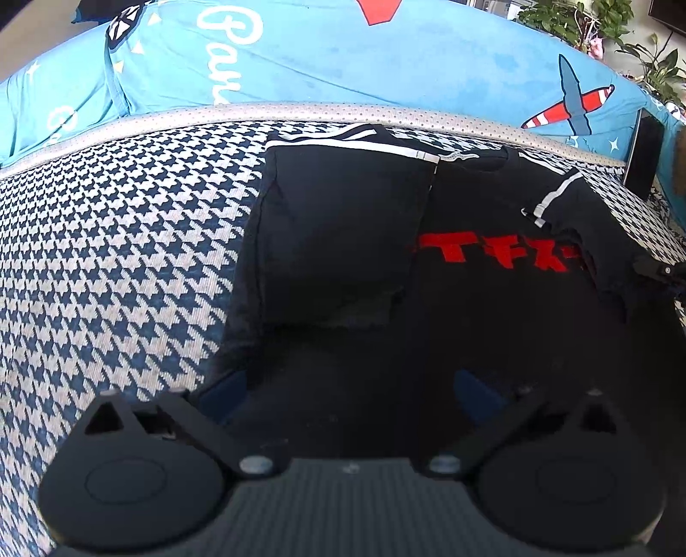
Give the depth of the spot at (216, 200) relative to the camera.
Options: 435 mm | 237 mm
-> 237 mm
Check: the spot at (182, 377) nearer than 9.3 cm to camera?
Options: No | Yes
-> No
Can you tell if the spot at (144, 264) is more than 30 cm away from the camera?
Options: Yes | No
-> No
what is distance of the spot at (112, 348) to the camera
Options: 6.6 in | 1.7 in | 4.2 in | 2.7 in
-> 6.6 in
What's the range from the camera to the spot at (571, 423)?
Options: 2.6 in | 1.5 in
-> 2.6 in
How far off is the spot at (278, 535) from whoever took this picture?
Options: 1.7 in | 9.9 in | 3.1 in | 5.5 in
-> 1.7 in
